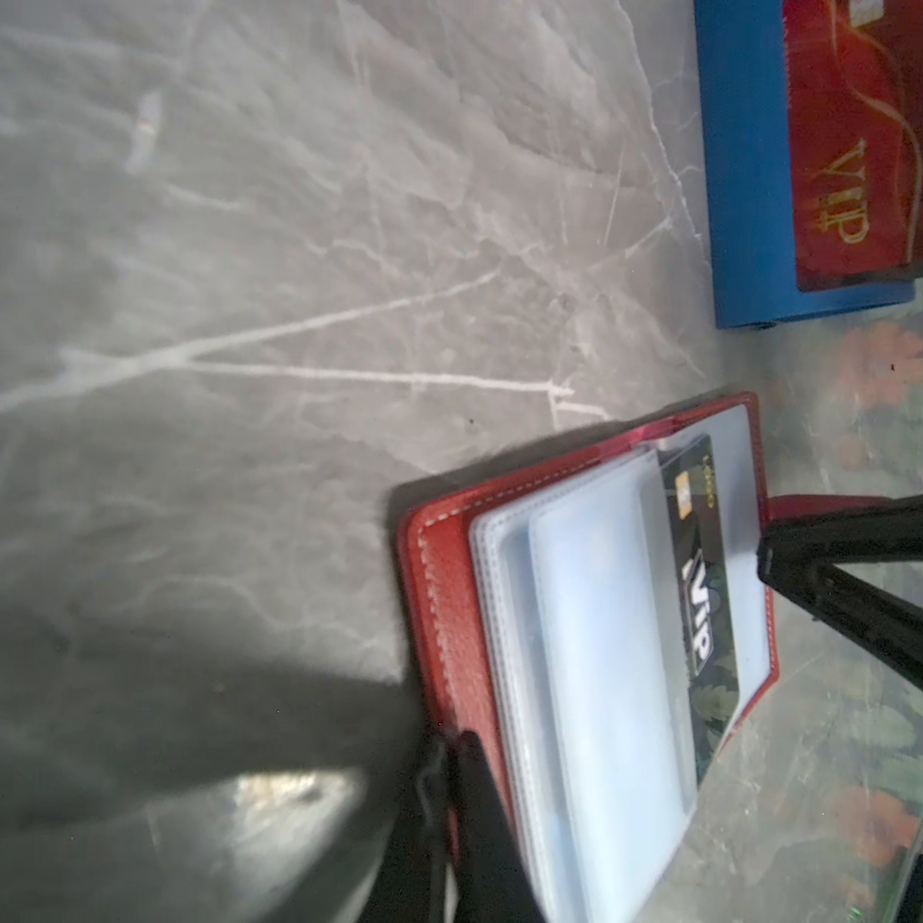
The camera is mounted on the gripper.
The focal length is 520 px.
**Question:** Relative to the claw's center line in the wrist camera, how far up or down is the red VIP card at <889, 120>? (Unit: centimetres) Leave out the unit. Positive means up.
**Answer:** 10.5

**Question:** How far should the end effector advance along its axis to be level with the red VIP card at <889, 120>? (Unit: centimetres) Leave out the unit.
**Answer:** 12.1

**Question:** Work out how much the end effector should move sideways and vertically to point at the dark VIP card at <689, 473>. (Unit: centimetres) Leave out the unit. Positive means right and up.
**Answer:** 6.4, 2.1

